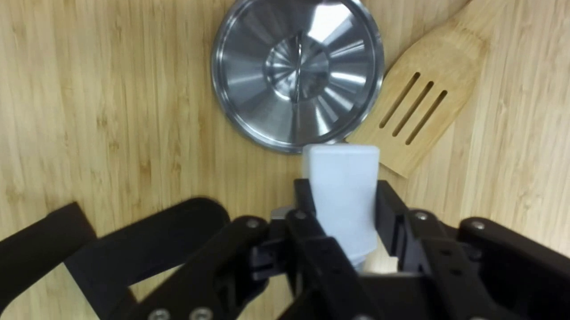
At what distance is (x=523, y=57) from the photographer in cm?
22.9

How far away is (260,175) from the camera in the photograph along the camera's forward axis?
0.256 m

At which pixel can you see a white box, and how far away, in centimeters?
(344,202), 15.7 centimeters

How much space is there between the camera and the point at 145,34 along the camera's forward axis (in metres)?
0.236

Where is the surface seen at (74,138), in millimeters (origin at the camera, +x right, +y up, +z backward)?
(-163, 18, -254)

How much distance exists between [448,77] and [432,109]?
24 mm

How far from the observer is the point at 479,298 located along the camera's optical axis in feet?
0.249

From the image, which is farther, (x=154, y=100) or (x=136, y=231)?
(x=136, y=231)

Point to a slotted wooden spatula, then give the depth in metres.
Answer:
[432, 95], 0.233 metres

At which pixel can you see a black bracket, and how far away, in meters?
[153,235], 0.266 meters

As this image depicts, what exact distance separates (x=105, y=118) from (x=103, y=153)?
0.027 m

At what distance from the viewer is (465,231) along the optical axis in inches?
4.79

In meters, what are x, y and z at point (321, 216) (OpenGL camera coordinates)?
(0.018, -0.026, -0.157)

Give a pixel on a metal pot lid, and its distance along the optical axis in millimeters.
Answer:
(297,74), 234 millimeters

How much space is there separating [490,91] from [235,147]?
19.1 cm

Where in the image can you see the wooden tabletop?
(133, 115)

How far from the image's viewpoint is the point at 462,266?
0.091 m

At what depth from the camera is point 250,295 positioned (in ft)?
0.385

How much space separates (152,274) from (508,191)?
0.958 ft

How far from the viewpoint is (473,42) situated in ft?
0.732

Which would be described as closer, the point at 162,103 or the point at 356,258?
the point at 356,258
